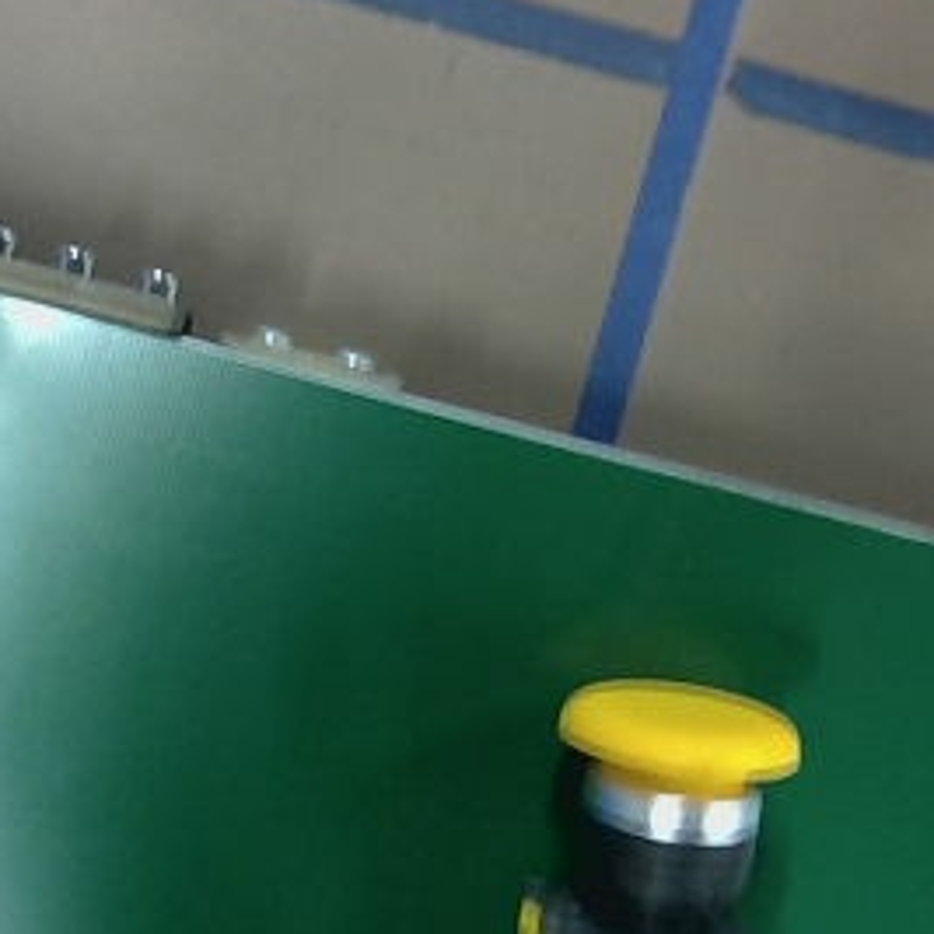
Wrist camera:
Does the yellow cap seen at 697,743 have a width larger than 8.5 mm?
yep
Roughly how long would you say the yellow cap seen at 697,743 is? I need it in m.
0.04 m.
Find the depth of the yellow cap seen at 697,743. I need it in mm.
Roughly 278 mm.
